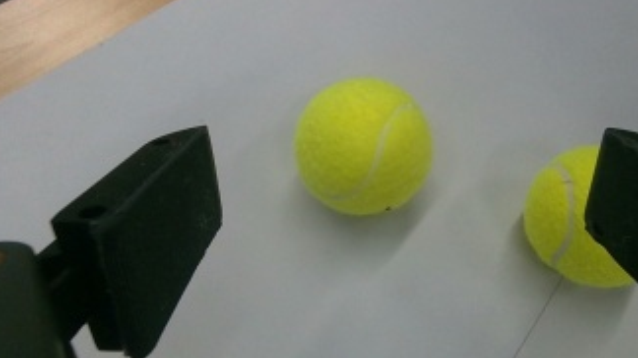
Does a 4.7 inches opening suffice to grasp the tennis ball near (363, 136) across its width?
Yes.
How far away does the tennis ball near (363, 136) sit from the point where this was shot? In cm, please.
17.9
